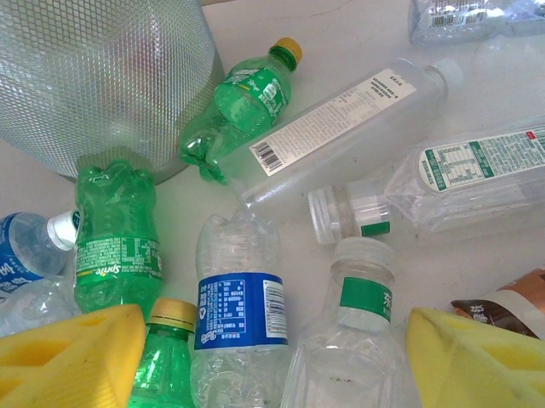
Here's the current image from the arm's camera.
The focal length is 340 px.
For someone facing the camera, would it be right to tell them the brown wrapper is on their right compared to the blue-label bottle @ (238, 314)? no
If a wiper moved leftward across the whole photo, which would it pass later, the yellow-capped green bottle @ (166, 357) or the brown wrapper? the yellow-capped green bottle
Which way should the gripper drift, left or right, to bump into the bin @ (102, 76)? left
